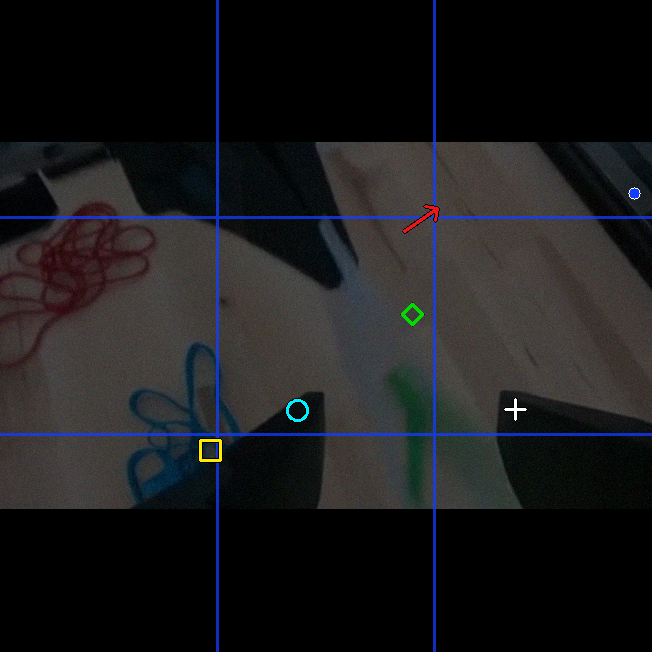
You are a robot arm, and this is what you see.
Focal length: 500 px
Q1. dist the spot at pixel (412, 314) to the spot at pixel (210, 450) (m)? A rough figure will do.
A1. 0.17 metres

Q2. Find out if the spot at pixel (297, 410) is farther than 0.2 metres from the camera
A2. no

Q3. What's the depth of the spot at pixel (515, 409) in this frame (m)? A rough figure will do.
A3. 0.09 metres

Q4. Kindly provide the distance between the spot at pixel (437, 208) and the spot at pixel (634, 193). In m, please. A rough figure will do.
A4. 1.25 metres

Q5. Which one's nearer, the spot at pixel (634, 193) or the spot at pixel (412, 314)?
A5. the spot at pixel (412, 314)

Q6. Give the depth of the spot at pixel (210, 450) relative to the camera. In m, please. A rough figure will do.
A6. 0.33 metres

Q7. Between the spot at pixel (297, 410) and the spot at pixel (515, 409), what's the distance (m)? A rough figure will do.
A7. 0.04 metres

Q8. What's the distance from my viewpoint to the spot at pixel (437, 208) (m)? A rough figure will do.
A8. 0.42 metres

